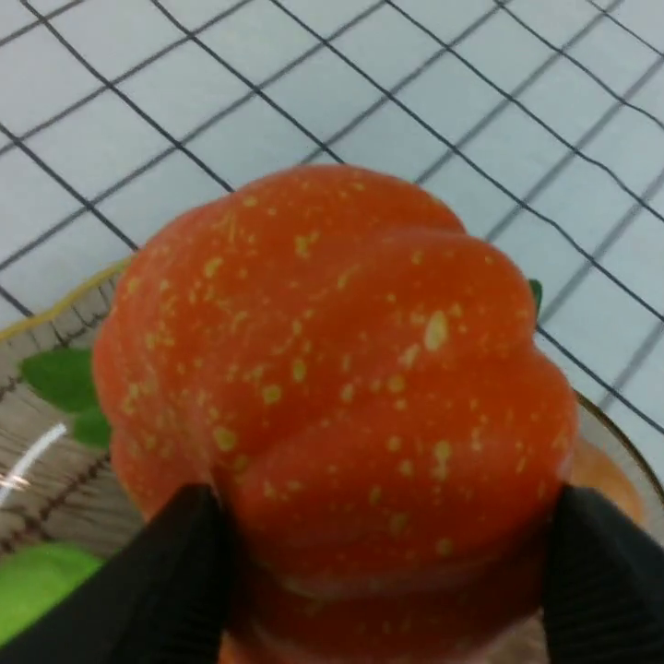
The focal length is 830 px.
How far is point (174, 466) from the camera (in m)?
0.114
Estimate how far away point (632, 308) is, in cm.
36.7
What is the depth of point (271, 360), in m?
0.095
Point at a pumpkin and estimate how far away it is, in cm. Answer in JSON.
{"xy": [327, 379], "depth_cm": 9.4}
